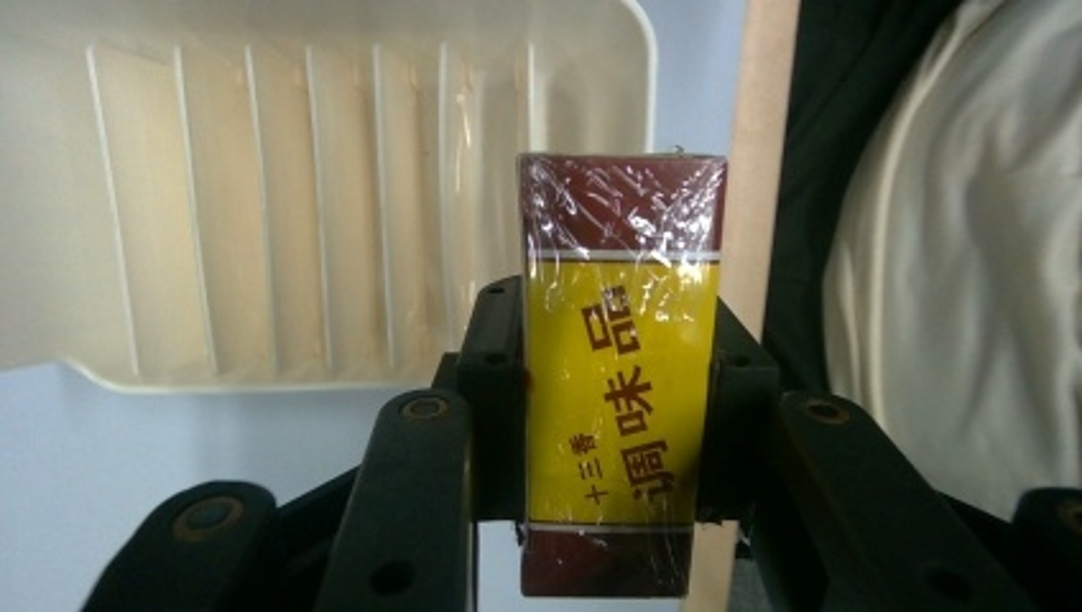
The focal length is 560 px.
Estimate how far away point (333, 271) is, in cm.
25.3
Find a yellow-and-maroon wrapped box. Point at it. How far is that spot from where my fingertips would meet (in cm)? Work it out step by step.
Where the fingertips would meet: pixel (588, 343), depth: about 11.4 cm
Yellow-and-maroon wrapped box: pixel (621, 371), depth: about 7.6 cm
Forward = object depth - fingertip depth = 7.6 - 11.4 = -3.8 cm
Right of the fingertips: about 0.1 cm
Down from the fingertips: about 0.1 cm
Straight-line distance = sqrt(forward^2 + right^2 + down^2) = sqrt((-3.8)^2 + 0.1^2 + 0.1^2) = 3.8 cm
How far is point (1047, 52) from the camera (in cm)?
26.8
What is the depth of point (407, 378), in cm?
24.8
